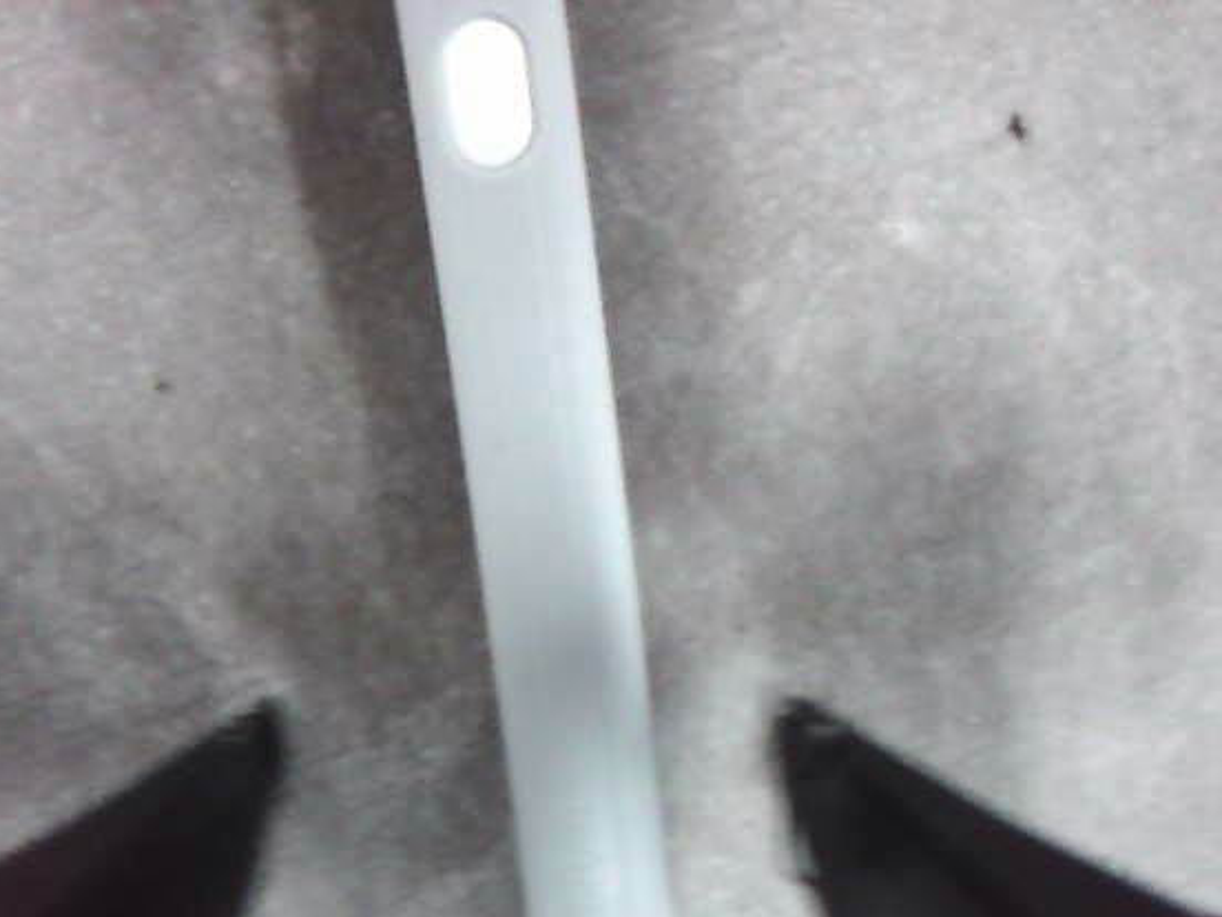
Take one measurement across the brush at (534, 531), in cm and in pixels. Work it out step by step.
Real size: about 1.9 cm
Endpoints: (476, 540), (629, 518)
Size in pixels = sqrt((629 - 476)^2 + (540 - 518)^2) = 155 px
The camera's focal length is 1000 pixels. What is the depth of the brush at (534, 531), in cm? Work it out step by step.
Distance = focal length * real size / size in pixels = 1000 * 1.9 / 155 = 12.3 cm
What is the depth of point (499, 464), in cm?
11.8
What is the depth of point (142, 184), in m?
0.132
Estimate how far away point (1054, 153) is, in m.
0.135
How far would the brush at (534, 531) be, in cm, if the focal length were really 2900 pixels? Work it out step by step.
Distance = focal length * real size / size in pixels = 2900 * 1.9 / 155 = 35.5 cm
